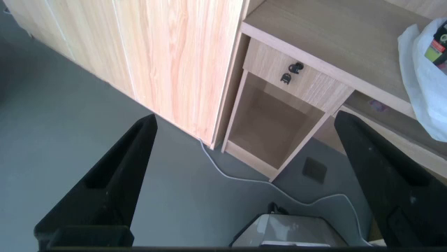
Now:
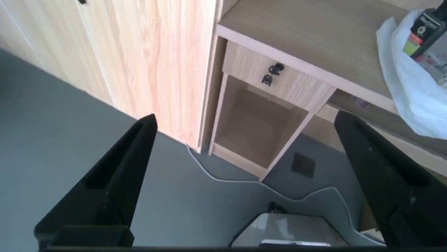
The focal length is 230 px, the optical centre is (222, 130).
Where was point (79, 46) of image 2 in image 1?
[108, 38]
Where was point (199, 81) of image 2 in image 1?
[219, 77]
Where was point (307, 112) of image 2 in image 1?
[323, 113]
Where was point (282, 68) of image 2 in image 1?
[302, 67]
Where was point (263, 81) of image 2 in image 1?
[282, 79]
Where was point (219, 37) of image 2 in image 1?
[243, 34]
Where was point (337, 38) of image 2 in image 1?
[358, 42]
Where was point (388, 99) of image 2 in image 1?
[406, 103]
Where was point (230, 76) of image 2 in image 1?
[249, 73]
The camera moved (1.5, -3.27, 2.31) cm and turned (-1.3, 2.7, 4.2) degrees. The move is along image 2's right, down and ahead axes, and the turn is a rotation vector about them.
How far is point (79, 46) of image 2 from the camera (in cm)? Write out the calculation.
Same point in image 1: (108, 38)
Lens distortion: small
Without the rotation = (108, 38) rotated by (1.3, -2.7, -4.2) degrees = (86, 39)
Parallax in x = 86 - 79 = 7 px, too small to triangulate
Depth ≈ 81.7 cm
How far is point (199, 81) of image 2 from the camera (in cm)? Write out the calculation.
Same point in image 1: (219, 77)
Lens distortion: small
Without the rotation = (219, 77) rotated by (1.3, -2.7, -4.2) degrees = (204, 72)
Parallax in y = 72 - 81 = -9 px, too small to triangulate
Depth ≈ 68.3 cm
